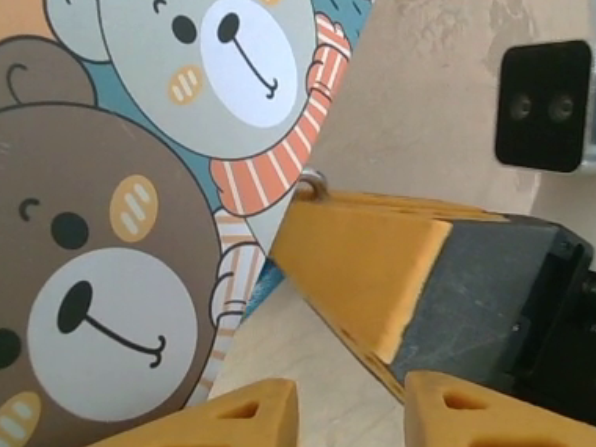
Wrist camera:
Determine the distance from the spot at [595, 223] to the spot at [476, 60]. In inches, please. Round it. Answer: approximately 7 inches
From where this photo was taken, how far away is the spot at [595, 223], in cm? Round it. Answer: approximately 18 centimeters
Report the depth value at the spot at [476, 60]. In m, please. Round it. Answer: approximately 0.34 meters
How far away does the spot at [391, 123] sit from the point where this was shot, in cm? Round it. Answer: approximately 27 centimeters
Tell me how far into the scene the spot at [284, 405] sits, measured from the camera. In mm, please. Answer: approximately 83 millimeters
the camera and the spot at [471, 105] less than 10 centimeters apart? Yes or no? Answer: no
